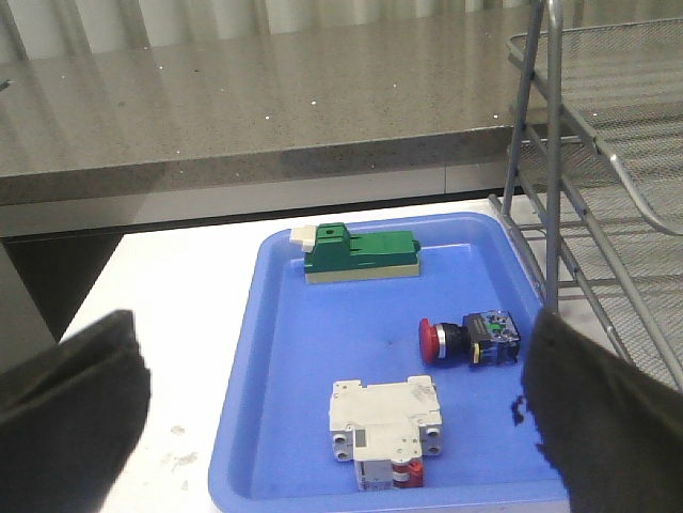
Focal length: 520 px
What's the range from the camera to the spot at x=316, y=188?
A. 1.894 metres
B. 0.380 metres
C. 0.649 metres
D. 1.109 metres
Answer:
C
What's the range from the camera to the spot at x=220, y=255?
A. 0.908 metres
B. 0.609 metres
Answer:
B
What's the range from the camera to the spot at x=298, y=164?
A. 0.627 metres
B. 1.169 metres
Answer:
A
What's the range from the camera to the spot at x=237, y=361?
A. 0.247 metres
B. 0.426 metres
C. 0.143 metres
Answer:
B
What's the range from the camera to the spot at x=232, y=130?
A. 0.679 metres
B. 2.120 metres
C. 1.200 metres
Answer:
A
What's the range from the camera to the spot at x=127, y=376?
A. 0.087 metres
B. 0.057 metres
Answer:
A
